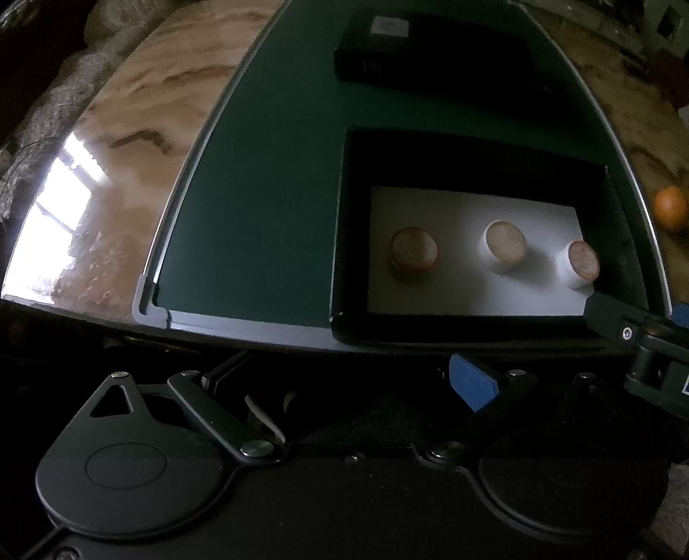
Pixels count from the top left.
[request] From the camera's point of view, which is nearer: the point at column 377, row 237 or the point at column 476, row 400?
[reply] point at column 476, row 400
[request] The point at column 489, row 241 — depth in centimetres? Just the number.
[reply] 23.5
[request] From where this photo was taken, how far away is the point at column 175, row 72 in centimetres? Just the number.
[reply] 40.0
